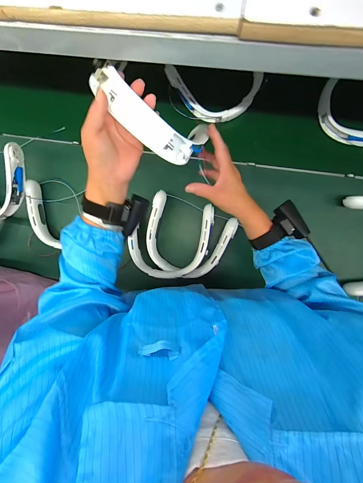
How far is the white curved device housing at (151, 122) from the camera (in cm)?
36.4
